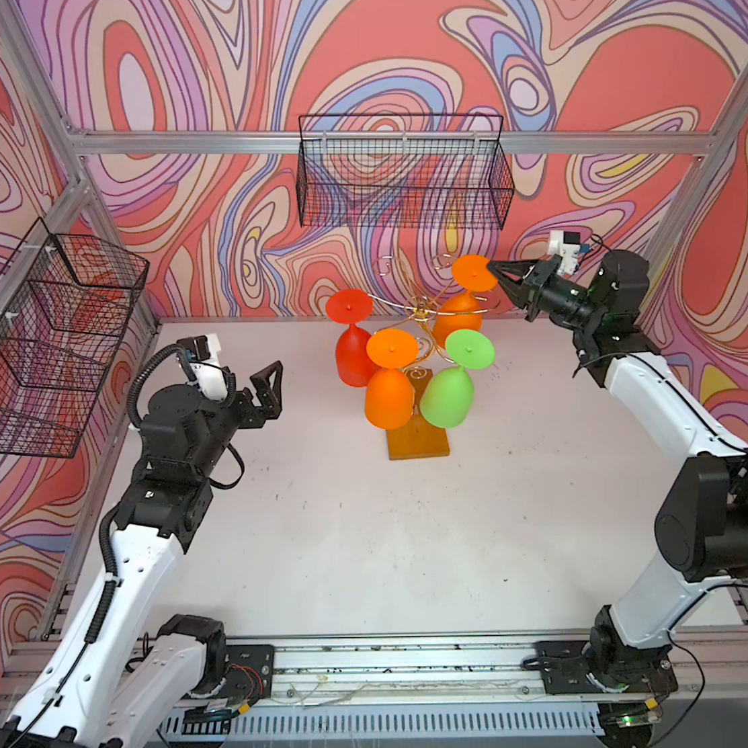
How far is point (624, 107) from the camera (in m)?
0.92
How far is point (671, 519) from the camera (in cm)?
51.4
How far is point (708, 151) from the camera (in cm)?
93.7
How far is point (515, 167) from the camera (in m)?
1.00
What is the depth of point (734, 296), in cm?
90.3
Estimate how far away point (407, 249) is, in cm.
114.9
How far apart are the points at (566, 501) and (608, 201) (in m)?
0.64
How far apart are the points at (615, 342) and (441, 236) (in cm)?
56.2
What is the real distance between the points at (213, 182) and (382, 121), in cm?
36.2
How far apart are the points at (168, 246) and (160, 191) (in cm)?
13.8
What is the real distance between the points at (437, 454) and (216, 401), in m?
0.50
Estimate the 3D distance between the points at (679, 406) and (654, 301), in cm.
72.6
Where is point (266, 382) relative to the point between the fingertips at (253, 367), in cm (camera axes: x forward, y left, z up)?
-9.0, -3.7, -1.9
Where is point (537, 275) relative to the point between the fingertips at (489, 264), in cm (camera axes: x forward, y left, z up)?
-7.9, -5.0, -3.2
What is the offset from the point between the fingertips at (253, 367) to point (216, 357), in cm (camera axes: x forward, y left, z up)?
-10.6, 2.4, 1.2
